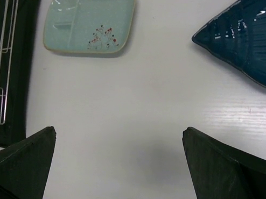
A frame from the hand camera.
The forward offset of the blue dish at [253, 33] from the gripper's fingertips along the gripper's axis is 18 cm.
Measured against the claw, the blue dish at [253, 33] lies right.
